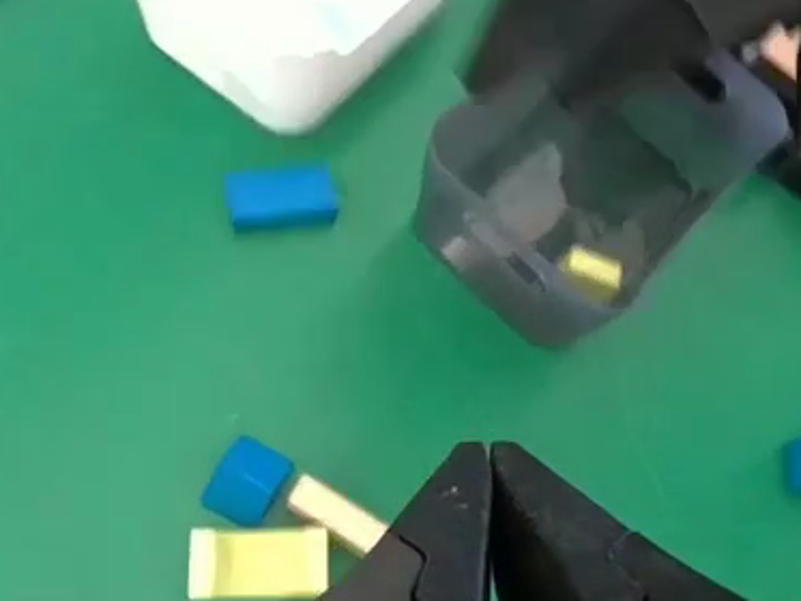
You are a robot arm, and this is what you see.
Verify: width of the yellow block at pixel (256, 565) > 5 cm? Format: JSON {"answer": false}
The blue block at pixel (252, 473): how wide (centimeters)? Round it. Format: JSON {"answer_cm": 3}
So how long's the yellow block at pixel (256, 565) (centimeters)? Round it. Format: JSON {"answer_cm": 6}
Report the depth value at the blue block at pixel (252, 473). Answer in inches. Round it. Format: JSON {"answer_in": 13}
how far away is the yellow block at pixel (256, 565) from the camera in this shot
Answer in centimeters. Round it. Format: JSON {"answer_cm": 32}
